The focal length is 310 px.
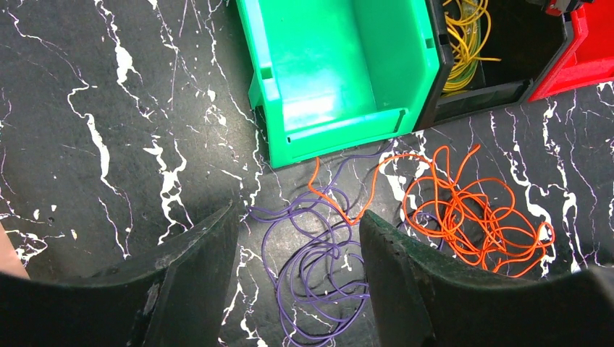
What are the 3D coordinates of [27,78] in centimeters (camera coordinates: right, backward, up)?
(-19.7, -22.3, 7.1)

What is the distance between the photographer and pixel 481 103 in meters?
0.264

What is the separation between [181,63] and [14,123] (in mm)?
124

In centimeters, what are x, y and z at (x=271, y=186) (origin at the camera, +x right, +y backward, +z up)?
(-2.5, -26.3, -0.8)

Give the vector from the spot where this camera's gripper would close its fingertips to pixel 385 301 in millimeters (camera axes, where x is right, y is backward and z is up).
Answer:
(31, 45, -24)

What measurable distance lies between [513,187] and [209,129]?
0.997 feet

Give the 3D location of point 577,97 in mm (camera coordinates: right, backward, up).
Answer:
(300, -336, 86)

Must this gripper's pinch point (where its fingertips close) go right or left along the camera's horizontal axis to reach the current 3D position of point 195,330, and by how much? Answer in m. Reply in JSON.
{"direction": "left", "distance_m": 0.030}

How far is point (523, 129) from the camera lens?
12.63 inches

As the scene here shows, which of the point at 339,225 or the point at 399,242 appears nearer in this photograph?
the point at 399,242

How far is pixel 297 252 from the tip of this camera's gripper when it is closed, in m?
0.129

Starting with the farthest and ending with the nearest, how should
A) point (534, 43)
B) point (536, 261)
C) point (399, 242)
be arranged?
point (536, 261) > point (534, 43) > point (399, 242)

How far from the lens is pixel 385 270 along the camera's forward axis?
0.104 metres

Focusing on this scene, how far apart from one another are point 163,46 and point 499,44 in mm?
292

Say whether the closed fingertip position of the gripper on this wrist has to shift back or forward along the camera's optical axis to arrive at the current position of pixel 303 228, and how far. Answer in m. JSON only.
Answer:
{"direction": "forward", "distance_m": 0.121}

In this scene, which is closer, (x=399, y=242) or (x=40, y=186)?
(x=399, y=242)

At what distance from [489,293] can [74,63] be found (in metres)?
0.287

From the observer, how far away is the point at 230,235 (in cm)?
13.8

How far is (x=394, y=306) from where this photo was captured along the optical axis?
0.095 metres

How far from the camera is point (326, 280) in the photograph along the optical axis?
276 millimetres

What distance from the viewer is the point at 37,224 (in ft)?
0.739

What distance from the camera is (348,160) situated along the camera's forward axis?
27.8cm

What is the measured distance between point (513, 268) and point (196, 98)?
0.349 m

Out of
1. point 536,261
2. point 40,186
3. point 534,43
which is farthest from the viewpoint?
point 536,261

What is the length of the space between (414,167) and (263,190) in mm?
143

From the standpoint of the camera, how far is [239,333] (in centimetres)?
25.9
